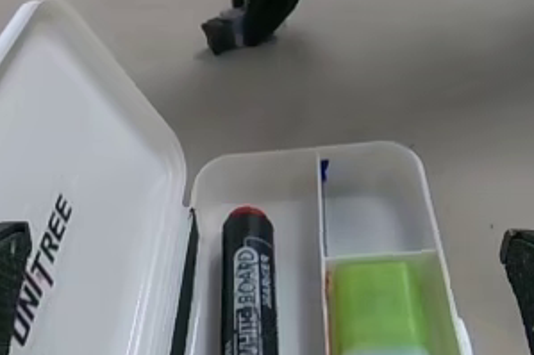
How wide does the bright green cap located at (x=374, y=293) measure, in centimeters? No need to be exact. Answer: Around 3 centimeters, I'd say.
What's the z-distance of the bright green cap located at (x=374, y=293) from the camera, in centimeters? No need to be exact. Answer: Approximately 22 centimeters.
